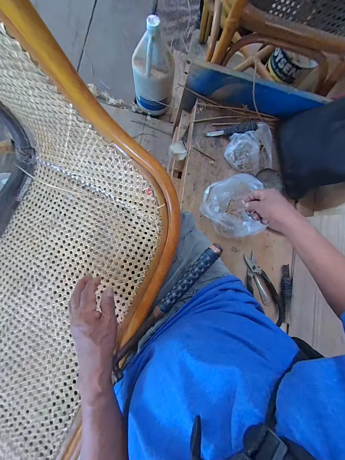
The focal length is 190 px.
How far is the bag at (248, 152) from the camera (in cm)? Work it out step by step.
Edges: (257, 122), (257, 172)
Actual size: about 14.1 cm
Apparent size = 172 - 122 = 50 px
Distance from the camera = focal length * actual size / apparent size = 190 * 14.1 / 50 = 53.6 cm
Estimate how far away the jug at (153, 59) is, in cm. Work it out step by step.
Edges: (148, 15), (159, 116)
Actual size: about 38.0 cm
Apparent size = sqrt((159 - 148)^2 + (116 - 15)^2) = 102 px
Distance from the camera = focal length * actual size / apparent size = 190 * 38.0 / 102 = 70.8 cm
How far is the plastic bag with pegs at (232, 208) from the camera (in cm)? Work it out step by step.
Edges: (206, 188), (263, 188)
Actual size: about 15.4 cm
Apparent size = 263 - 206 = 57 px
Distance from the camera = focal length * actual size / apparent size = 190 * 15.4 / 57 = 51.3 cm
